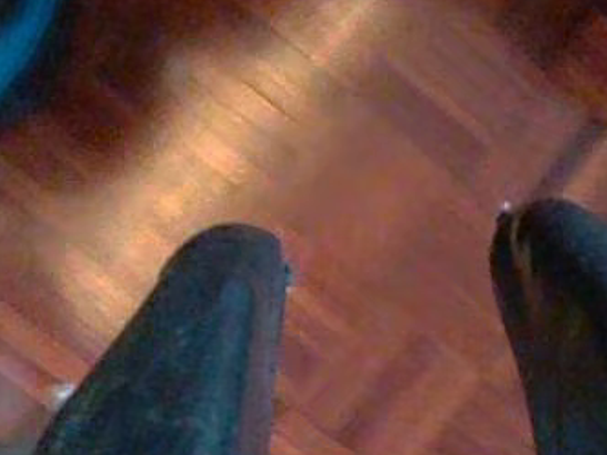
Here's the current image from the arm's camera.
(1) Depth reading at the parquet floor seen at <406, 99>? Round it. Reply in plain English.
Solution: The z-distance from the camera to the parquet floor seen at <406, 99> is 65 centimeters.
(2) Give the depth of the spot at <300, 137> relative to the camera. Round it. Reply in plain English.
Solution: The z-distance from the camera to the spot at <300, 137> is 64 centimeters.
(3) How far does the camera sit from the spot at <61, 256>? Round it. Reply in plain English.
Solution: The distance from the camera to the spot at <61, 256> is 64 centimeters.
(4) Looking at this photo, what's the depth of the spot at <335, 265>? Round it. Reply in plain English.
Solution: The spot at <335, 265> has a depth from the camera of 65 centimeters.
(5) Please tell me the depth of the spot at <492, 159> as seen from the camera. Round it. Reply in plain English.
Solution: Measured from the camera, the spot at <492, 159> is 65 centimeters away.
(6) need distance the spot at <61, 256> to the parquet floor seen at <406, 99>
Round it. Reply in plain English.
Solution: Taking depth into account, the spot at <61, 256> and the parquet floor seen at <406, 99> are 32 centimeters apart.
